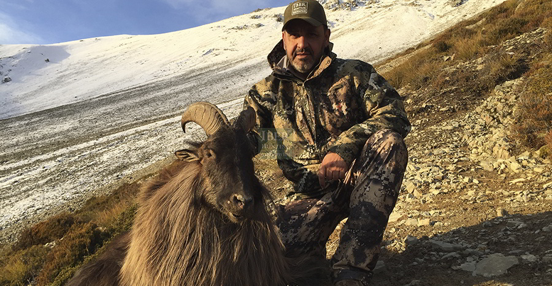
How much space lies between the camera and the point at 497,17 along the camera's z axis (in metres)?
17.4

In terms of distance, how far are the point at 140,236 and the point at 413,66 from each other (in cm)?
1339

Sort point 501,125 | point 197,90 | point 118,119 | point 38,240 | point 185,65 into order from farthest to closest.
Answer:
point 185,65
point 197,90
point 118,119
point 38,240
point 501,125

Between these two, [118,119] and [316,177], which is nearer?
[316,177]

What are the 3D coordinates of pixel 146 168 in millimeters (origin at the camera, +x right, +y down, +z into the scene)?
(-4962, 966, 13289)

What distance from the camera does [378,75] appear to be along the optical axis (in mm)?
3529

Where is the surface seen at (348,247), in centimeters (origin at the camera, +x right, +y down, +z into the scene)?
(61, 88, 292)

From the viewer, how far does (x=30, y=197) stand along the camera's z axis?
12141 millimetres

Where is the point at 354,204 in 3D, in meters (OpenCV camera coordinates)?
(0.69, 0.54, 3.04)

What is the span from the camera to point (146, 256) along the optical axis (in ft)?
8.89

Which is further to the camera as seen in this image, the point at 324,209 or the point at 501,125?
the point at 501,125

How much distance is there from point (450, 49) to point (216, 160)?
48.4 ft

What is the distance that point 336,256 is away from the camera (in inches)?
119

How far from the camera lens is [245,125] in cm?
292

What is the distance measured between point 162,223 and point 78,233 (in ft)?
19.3

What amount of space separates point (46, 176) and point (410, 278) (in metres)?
15.2

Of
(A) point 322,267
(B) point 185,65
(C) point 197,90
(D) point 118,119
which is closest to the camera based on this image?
(A) point 322,267

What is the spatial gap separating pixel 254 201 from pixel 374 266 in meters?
1.16

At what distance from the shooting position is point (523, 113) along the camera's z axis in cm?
641

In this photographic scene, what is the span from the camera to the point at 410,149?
752 cm

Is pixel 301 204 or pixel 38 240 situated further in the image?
pixel 38 240

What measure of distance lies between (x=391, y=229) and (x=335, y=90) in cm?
217

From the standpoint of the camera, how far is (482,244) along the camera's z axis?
138 inches
